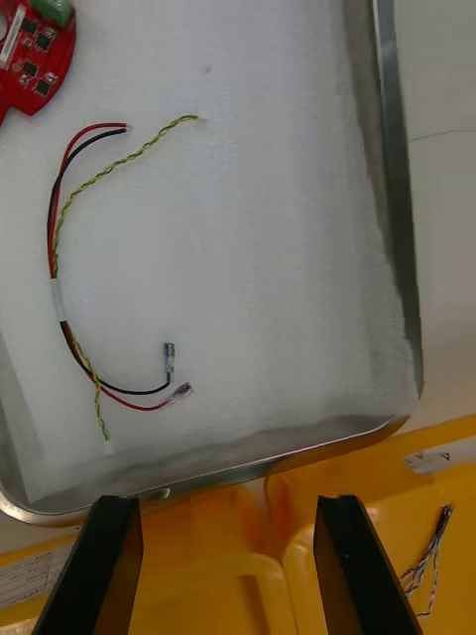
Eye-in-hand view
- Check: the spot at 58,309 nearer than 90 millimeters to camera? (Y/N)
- N.
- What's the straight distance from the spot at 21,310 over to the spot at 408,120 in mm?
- 244 millimeters.
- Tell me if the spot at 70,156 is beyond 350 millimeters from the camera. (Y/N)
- N.
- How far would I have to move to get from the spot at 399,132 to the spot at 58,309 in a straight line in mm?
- 201 millimeters.
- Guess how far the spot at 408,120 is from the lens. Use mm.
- 224 millimeters.
